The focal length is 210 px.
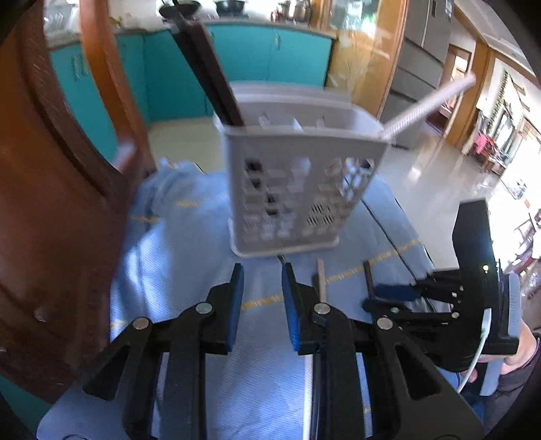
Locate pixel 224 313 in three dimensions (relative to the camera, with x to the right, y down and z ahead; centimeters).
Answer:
(-1.5, 3.8, 7.7)

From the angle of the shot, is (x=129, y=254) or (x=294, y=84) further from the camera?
(x=294, y=84)

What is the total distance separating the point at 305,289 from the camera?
0.303 ft

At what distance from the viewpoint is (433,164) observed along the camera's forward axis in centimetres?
158.3

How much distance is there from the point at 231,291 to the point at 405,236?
29.6 cm

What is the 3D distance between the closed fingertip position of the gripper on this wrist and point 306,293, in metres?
0.05

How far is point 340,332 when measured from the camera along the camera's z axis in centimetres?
6.1

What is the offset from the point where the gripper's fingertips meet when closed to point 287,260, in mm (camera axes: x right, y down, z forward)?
(30, 13, 103)

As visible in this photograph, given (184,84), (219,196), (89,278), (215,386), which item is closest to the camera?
(89,278)

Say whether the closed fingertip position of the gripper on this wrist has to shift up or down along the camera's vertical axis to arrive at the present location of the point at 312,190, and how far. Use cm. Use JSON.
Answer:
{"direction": "up", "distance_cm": 5.8}

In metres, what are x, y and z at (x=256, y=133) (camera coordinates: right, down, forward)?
(-0.003, -0.051, 0.118)

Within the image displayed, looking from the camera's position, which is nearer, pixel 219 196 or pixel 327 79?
pixel 219 196

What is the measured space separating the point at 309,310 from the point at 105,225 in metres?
0.17

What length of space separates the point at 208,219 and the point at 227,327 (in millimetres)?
199

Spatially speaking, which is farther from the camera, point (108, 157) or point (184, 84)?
point (184, 84)

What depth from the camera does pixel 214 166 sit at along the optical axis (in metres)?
1.04

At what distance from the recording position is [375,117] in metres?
0.84

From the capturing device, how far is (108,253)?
136mm

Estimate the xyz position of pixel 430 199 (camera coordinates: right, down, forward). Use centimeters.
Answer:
(125.5, -14.4, 116.5)

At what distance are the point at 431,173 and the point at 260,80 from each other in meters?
1.70

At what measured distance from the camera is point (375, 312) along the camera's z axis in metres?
0.18

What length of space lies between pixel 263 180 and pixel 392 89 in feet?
5.53

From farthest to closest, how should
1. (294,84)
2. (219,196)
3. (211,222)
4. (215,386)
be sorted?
(294,84)
(219,196)
(211,222)
(215,386)

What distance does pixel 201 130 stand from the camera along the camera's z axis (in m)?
1.28

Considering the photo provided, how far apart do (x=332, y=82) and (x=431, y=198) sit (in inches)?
44.24

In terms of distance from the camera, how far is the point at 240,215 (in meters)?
0.18

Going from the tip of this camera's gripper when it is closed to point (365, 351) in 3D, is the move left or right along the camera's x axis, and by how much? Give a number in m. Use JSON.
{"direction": "right", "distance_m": 0.040}
